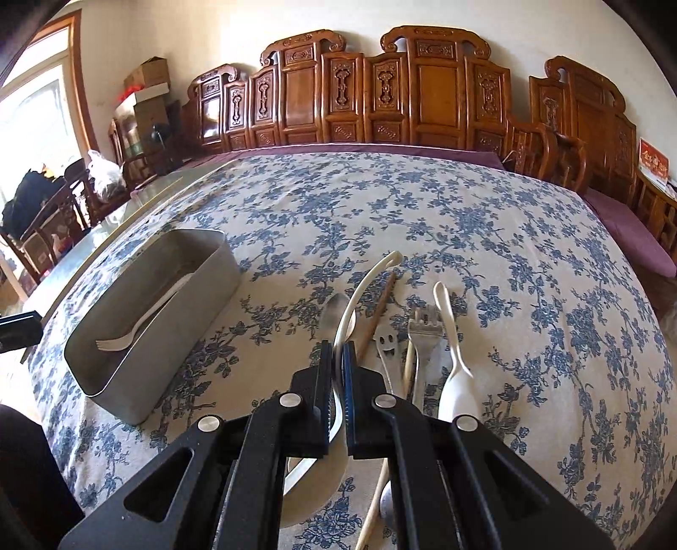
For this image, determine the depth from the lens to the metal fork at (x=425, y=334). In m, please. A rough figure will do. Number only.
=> 0.19
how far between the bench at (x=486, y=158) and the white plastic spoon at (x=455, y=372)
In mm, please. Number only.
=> 1052
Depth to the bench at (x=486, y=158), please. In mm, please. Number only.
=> 851
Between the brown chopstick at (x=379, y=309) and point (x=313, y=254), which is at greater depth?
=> point (x=313, y=254)
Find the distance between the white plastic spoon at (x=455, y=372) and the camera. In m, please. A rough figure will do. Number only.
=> 0.16
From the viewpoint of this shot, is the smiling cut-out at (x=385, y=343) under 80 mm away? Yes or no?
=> No.
